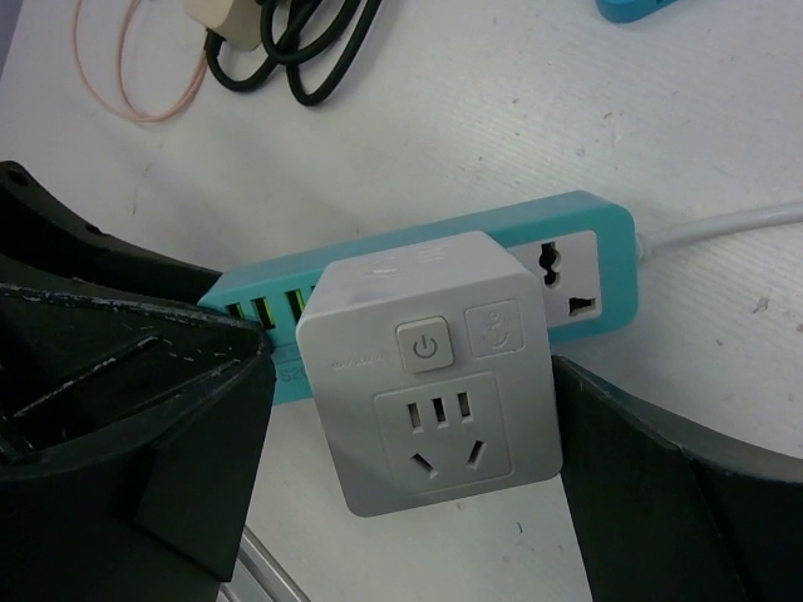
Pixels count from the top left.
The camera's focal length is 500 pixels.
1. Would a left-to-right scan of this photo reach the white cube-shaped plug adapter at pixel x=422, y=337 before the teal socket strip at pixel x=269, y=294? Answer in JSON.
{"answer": "no"}
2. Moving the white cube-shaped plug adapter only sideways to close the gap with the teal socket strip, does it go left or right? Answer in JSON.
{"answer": "left"}
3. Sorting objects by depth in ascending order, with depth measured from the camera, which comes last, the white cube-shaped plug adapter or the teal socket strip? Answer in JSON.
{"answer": "the teal socket strip"}
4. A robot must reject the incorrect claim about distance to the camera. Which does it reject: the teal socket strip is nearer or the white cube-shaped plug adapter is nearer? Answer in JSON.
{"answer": "the teal socket strip is nearer"}
